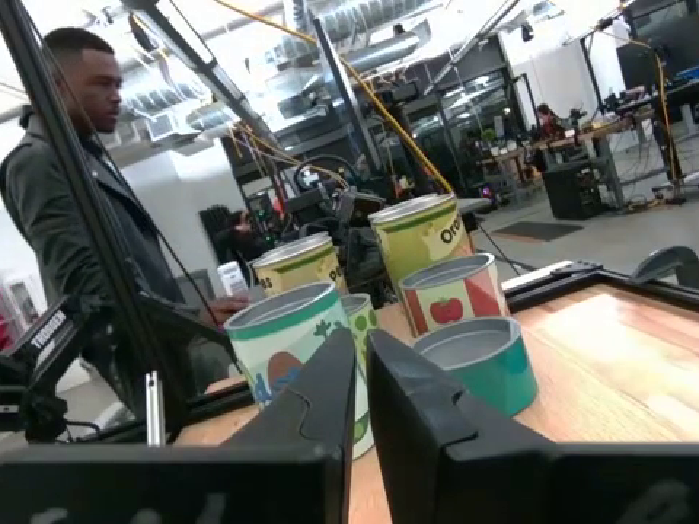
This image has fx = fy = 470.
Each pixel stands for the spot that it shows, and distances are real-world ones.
### How far apart, point to point, are point (385,25) and point (312,140)?
roughly 5.0 ft

### is the camera less than 0.05 ft away from point (31,498)
no

### From this vantage point, how far off is point (385,25)?
roughly 17.6 ft

